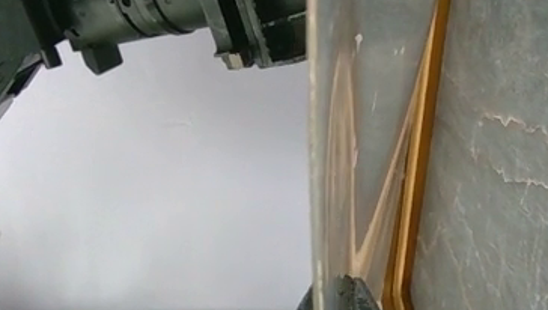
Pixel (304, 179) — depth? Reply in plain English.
Along the camera's viewing axis, pixel (304, 179) is 77.8 centimetres out.
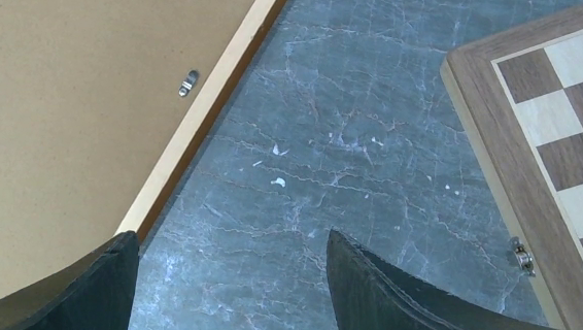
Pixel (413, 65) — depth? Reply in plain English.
Along the camera's viewing axis, pixel (413, 65) is 35.1 centimetres out.
